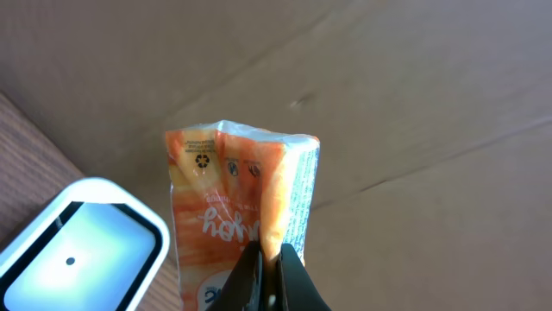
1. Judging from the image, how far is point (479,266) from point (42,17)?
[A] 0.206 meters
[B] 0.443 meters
B
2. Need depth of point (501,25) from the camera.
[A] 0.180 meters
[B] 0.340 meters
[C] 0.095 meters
A
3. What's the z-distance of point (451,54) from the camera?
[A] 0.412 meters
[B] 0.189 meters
B
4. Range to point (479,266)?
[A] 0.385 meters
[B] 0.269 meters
B
